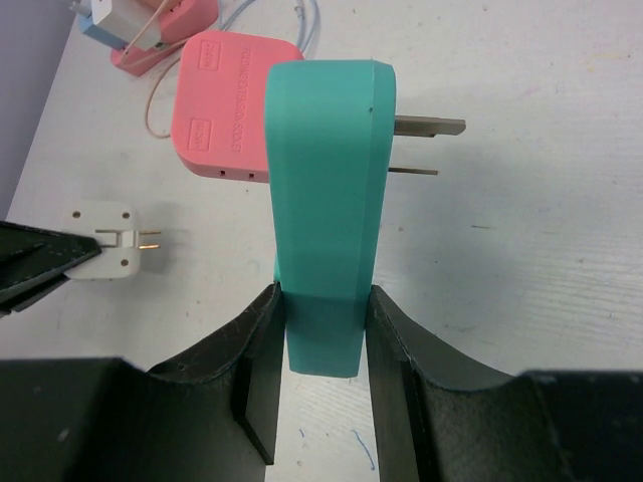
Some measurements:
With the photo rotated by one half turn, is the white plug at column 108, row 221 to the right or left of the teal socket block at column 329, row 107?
Right

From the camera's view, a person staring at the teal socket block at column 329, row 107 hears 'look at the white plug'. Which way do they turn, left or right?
Left

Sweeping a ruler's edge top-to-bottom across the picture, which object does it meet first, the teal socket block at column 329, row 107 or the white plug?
The teal socket block

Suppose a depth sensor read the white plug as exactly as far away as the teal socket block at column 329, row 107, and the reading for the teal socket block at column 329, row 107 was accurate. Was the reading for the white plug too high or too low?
Too low

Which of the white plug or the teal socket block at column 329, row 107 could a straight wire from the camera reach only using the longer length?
The white plug

